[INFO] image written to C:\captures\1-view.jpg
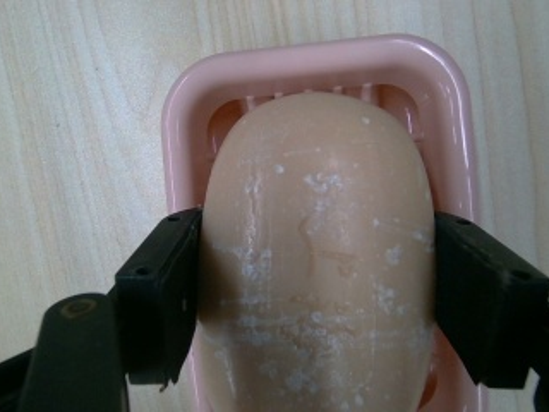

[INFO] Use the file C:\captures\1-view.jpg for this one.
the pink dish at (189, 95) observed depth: 0.10 metres.
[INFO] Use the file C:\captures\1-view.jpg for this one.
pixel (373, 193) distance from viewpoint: 0.07 metres.
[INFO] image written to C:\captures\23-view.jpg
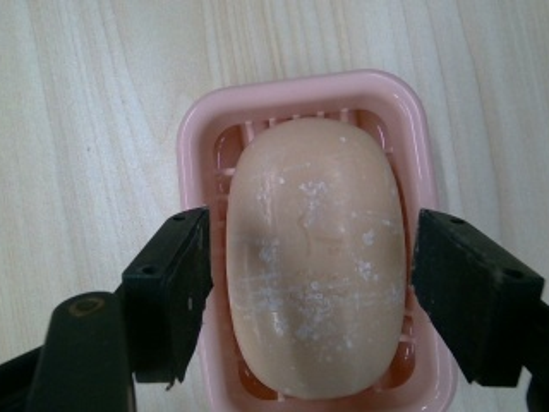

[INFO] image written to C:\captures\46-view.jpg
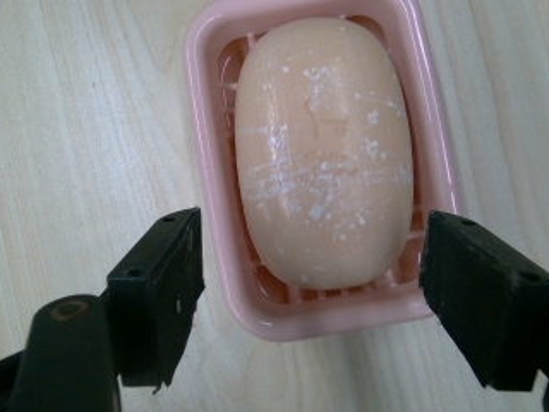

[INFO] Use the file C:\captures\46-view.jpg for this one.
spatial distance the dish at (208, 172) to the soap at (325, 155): 0.04 metres.
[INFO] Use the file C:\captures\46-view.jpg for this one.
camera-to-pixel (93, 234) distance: 0.16 metres.
